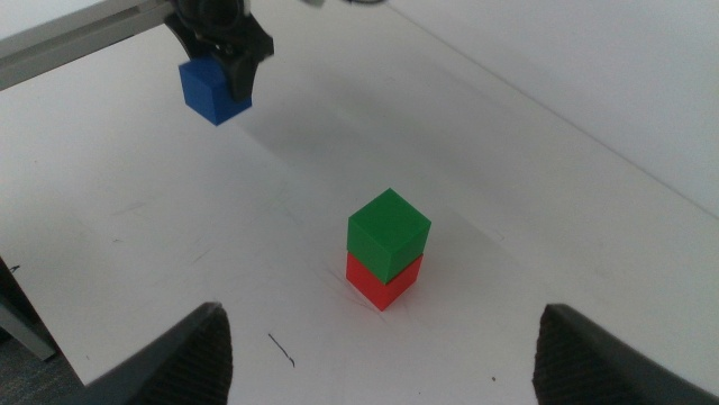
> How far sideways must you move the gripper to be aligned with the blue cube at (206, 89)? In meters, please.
Left: 0.156 m.
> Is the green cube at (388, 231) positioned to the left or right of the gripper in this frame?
Right.
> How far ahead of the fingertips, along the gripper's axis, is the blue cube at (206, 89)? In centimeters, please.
39.6 cm.
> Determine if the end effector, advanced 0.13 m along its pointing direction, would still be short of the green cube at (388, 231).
Yes.
